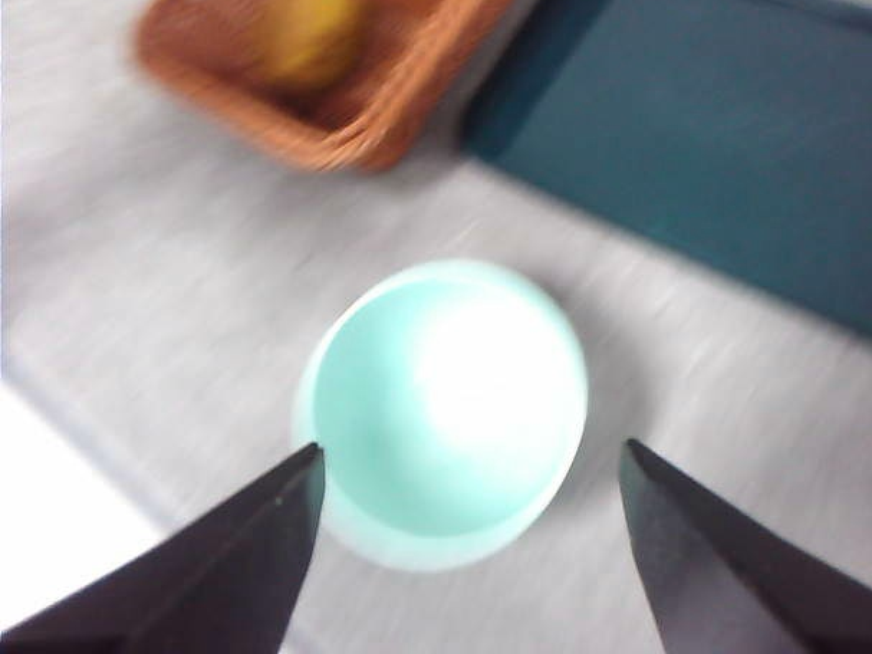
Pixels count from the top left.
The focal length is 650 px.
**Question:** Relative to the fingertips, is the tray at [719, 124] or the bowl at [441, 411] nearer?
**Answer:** the bowl

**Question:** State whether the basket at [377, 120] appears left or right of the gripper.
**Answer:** left

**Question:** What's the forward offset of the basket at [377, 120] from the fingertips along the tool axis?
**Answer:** 21.8 cm

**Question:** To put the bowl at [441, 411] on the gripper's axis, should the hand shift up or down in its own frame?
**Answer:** down

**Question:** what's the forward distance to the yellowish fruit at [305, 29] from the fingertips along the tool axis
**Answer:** 28.3 cm

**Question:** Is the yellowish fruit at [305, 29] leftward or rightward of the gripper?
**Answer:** left

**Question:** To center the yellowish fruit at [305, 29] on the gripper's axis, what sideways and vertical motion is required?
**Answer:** 9.1 cm to the left and 8.5 cm up

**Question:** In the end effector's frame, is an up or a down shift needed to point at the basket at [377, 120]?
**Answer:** up

